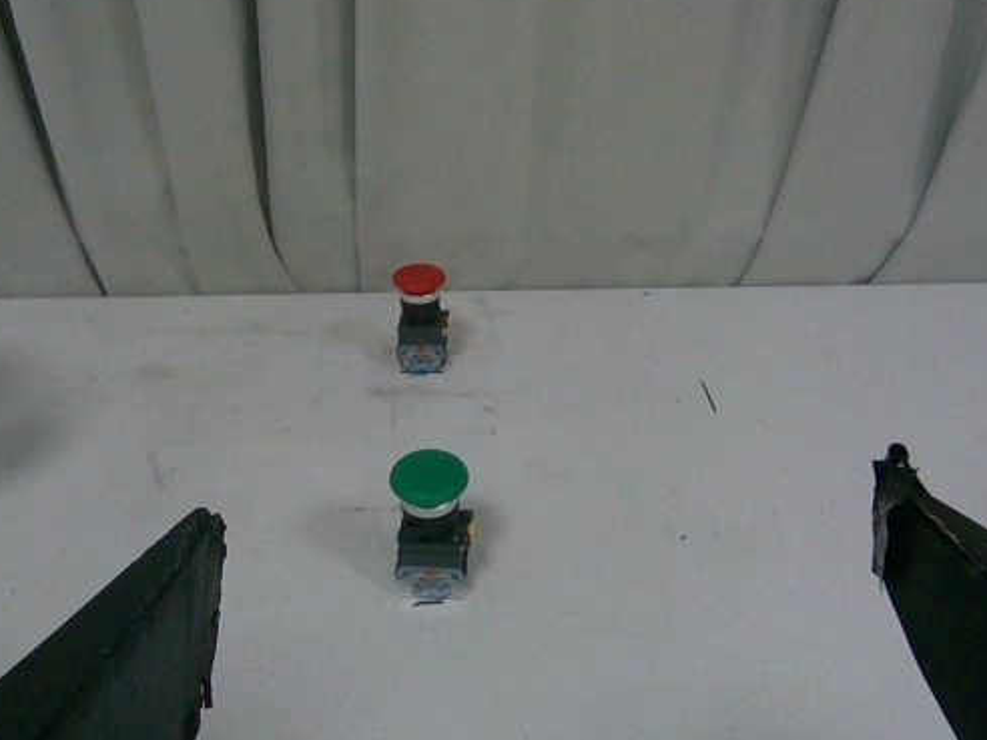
how far left-right is the green button relative to the hand
Use a full sentence. With respect to the gripper tips, the lateral displacement of the green button is 18 mm left.
what is distance of the green button to the camera
Use a full sentence. In this image, the depth of the green button is roughly 383 mm.
